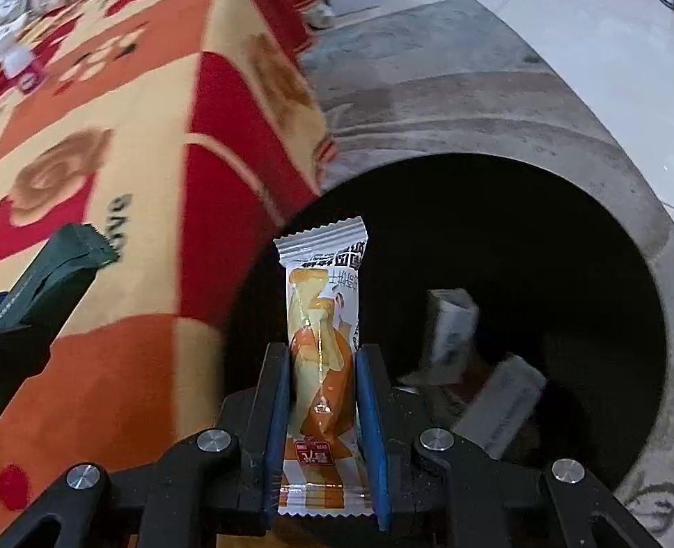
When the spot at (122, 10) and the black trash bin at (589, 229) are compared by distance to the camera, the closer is the black trash bin at (589, 229).
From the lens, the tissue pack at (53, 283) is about 0.123 meters away.
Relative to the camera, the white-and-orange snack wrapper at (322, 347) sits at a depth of 0.115 meters.
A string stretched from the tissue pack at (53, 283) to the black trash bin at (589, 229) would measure 0.234 meters.
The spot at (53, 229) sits 0.266 meters from the camera.
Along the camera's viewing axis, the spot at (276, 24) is 0.593 meters out.
